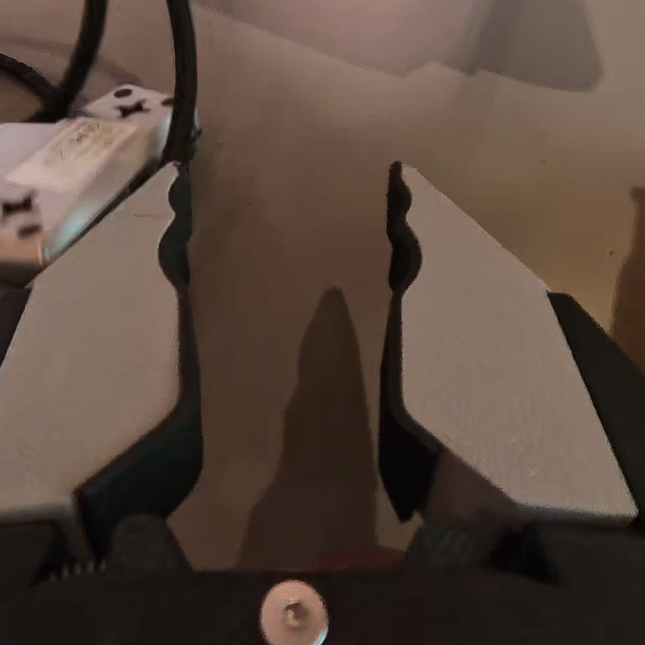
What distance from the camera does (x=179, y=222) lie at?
107 mm

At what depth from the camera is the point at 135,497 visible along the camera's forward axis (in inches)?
2.80

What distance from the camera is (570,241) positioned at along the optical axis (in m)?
0.199

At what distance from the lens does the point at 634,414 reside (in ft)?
0.258

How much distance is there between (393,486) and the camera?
8.3 centimetres

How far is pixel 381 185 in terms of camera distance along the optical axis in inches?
8.22

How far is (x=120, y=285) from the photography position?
92mm
